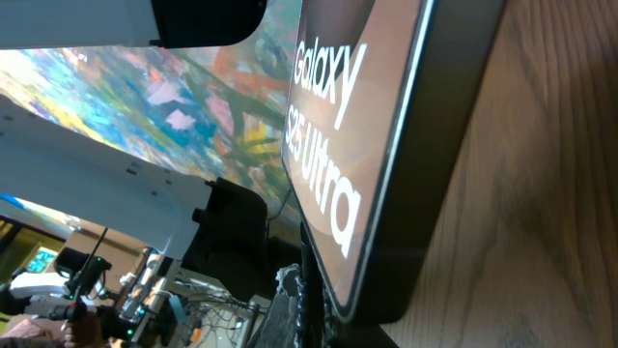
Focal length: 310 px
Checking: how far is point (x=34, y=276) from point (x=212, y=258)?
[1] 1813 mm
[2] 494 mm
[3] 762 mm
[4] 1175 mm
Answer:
4
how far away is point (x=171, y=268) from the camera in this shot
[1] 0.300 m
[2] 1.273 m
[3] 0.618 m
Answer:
2
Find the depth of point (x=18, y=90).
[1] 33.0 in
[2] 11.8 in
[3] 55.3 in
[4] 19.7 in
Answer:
3
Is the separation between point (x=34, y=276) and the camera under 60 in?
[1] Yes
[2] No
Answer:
1
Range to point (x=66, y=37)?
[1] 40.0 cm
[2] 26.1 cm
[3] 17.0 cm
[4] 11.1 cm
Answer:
3
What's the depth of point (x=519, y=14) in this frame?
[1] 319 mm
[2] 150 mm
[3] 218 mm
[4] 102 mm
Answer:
1
